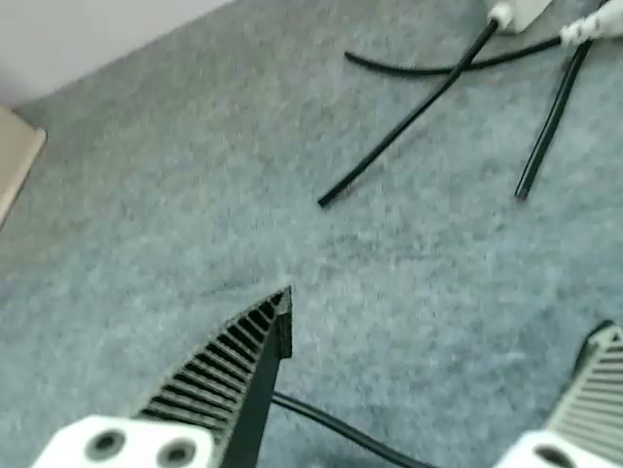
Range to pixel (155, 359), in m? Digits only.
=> 0.225
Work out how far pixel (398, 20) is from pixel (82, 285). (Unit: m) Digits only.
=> 0.259
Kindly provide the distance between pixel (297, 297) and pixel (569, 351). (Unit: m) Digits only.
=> 0.110
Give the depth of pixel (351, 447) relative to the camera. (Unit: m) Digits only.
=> 0.162
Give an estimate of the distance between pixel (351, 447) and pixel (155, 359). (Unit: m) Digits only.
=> 0.114
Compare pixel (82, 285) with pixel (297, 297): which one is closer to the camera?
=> pixel (297, 297)
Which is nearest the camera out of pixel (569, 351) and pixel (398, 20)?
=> pixel (569, 351)
